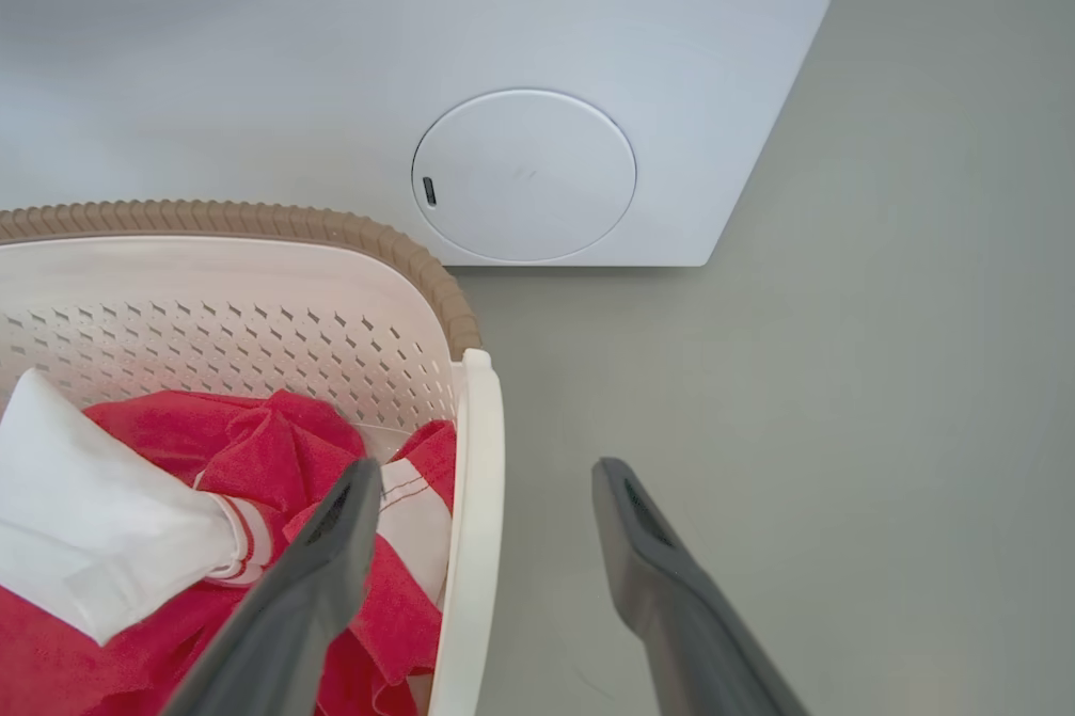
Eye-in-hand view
What's the round cover at [525, 176]'s width? Answer: Somewhere near 9.2cm.
Could you estimate how far the round cover at [525, 176] is from the camera? Answer: The round cover at [525, 176] sits about 21.7cm away.
Give the 3D distance separating the round cover at [525, 176] and the white washing machine at [223, 107]. Answer: They're about 11.8cm apart.
